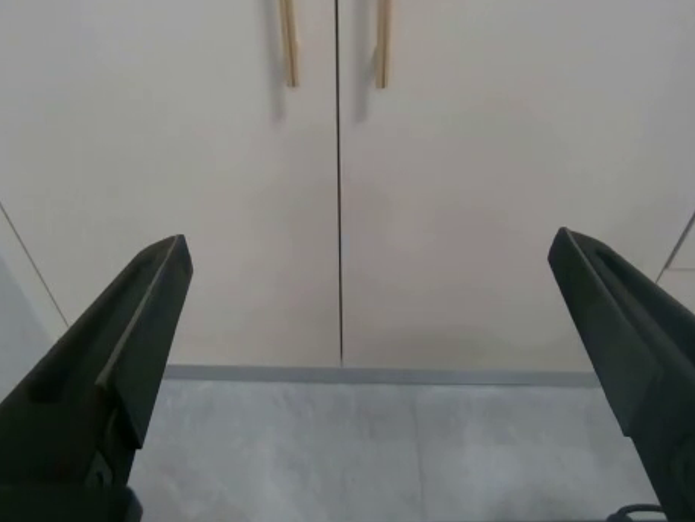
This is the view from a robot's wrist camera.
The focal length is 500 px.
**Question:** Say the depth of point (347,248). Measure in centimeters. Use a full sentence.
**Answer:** Point (347,248) lies at roughly 59.8 centimeters from the camera.

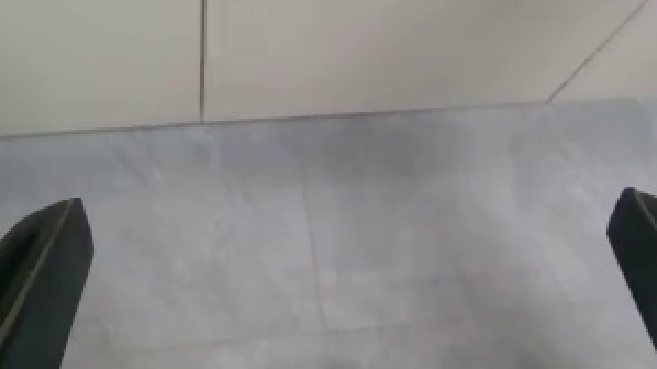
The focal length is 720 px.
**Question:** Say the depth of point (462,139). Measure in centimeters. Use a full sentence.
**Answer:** Point (462,139) lies at roughly 93.9 centimeters from the camera.

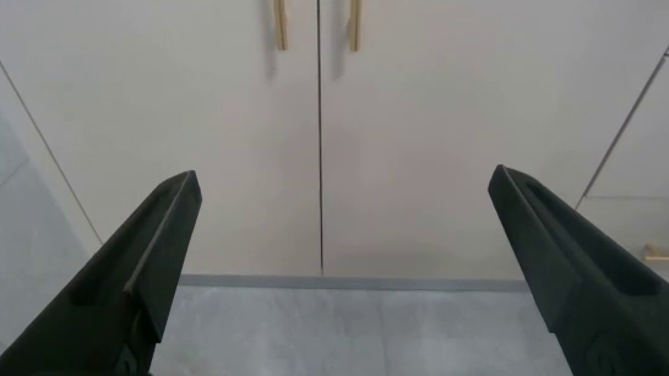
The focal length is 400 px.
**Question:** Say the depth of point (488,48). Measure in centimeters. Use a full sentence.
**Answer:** Point (488,48) lies at roughly 47.4 centimeters from the camera.

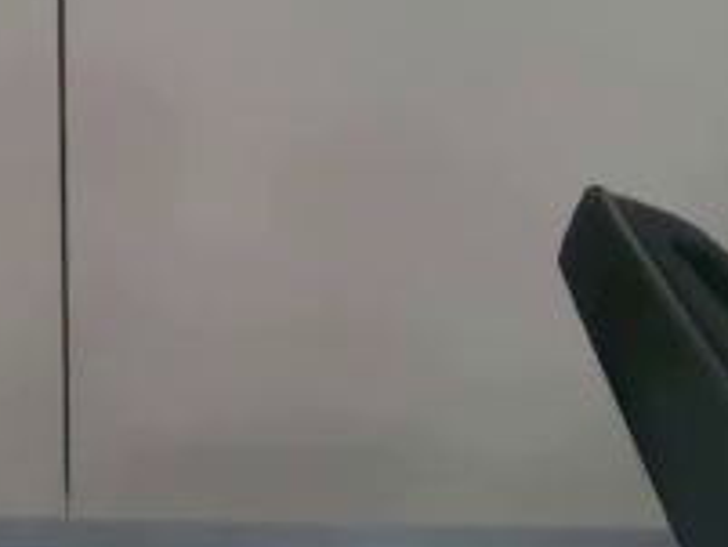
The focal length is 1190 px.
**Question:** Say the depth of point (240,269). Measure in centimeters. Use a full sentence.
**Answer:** Point (240,269) lies at roughly 61.6 centimeters from the camera.

